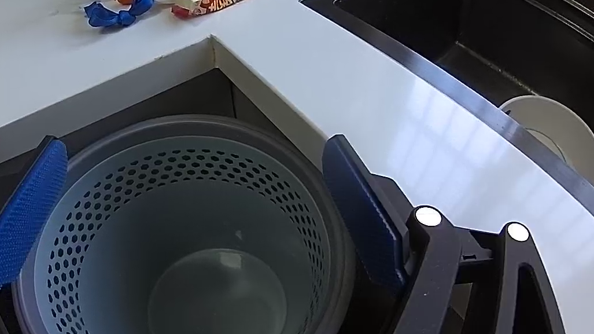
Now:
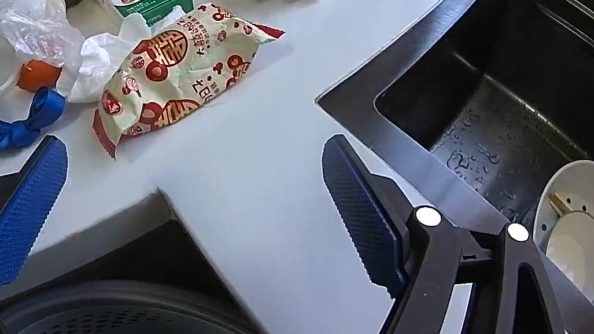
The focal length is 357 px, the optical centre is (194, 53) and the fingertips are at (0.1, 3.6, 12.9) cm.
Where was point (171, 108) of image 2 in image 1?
[218, 0]
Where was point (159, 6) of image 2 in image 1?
out of view
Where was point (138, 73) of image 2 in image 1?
out of view
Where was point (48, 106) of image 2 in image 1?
[144, 2]
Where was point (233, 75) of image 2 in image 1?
out of view
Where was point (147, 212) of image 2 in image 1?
[204, 51]
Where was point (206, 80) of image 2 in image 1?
out of view
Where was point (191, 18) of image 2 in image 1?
out of view
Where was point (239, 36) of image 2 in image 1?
out of view
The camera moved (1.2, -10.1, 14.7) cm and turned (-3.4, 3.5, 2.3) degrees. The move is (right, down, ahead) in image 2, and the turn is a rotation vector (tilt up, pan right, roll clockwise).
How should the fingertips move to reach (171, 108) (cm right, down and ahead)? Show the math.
Same point in image 1: (218, 0)
Lens distortion: small
Corrected for the turn = (218, 0) rotated by (3.4, -3.5, -2.3) degrees = (194, -22)
Disparity in y = -22 − 108 = -130 px
Pixels from centre = -22 − 53 = -75 px
Depth = (focal length × move down − pixels from centre × move ahead) / disparity = (357 × (-10.1) − (-75) × 14.7) / (-130) = (-3605.7 − (-1102.5)) / (-130) = -2503.2 / (-130) = 19.3 cm
Right of the camera = (x − centre x) × depth / focal length = (171 − 194) × 19.3 / 357 = -1.2 cm
Down from the camera = (y − centre y) × depth / focal length = (108 − 53) × 19.3 / 357 = 3.0 cm
From the fingertips = (right, down, depth) − fingertips = (-1.2, 3.0, 19.3) − (0.1, 3.6, 12.9) = (-1.3, -0.6, 6.4) cm
Would the fingertips close on that exact spot? no
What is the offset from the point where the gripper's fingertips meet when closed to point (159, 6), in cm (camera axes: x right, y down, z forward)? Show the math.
Same point in image 1: out of view, so can't triangulate
Estimated depth ≈ 24.5 cm
Right of the camera = (x − centre x) × depth / focal length = (159 − 194) × 24.5 / 357 = -2.4 cm
Down from the camera = (y − centre y) × depth / focal length = (6 − 53) × 24.5 / 357 = -3.2 cm
From the fingertips = (right, down, depth) − fingertips = (-2.4, -3.2, 24.5) − (0.1, 3.6, 12.9) = (-2.5, -6.8, 11.6) cm
Would the fingertips close on that exact spot? no
